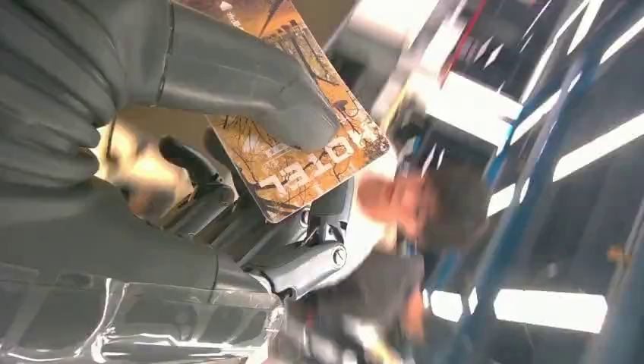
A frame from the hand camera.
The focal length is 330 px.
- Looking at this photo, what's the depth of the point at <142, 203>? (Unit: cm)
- About 56.8 centimeters.
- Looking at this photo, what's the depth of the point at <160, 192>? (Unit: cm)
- About 60.1 centimeters.
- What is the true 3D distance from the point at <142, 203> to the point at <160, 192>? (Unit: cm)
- My estimate is 4.1 centimeters.
